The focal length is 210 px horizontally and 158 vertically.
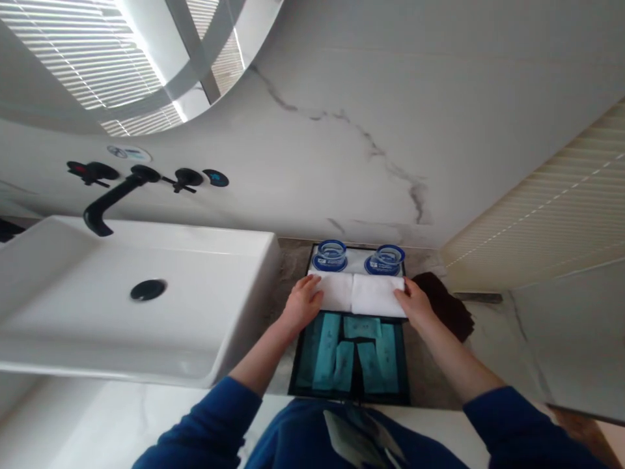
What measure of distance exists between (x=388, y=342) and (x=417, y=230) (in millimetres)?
411

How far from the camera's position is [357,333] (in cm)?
48.5

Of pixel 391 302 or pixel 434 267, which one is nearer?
pixel 391 302

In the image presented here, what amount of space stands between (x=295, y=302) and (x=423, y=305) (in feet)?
0.800

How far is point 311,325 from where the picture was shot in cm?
49.9

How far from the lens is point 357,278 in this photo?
47.4 cm

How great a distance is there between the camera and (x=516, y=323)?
48.41 inches

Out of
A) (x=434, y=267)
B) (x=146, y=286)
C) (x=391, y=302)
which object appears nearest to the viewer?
(x=391, y=302)

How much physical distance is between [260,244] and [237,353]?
0.306 meters

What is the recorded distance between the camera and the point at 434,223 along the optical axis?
56.6cm

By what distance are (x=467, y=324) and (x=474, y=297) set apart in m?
1.179

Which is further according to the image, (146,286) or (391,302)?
(146,286)

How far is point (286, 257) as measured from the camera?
678 millimetres

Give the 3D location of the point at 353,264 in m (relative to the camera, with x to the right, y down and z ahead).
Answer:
(0.116, 0.113, 0.564)

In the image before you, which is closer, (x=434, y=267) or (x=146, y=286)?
(x=146, y=286)

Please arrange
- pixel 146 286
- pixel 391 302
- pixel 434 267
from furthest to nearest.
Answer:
pixel 434 267
pixel 146 286
pixel 391 302

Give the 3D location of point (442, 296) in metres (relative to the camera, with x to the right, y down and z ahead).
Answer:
(0.354, 0.225, 0.531)

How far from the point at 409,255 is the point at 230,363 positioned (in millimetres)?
611

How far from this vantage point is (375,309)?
425mm

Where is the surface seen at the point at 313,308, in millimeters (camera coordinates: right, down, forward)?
(3, 181, 381)

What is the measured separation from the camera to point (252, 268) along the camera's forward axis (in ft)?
1.824

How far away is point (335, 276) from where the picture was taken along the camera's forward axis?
0.485 meters

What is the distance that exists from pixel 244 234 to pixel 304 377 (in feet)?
1.466
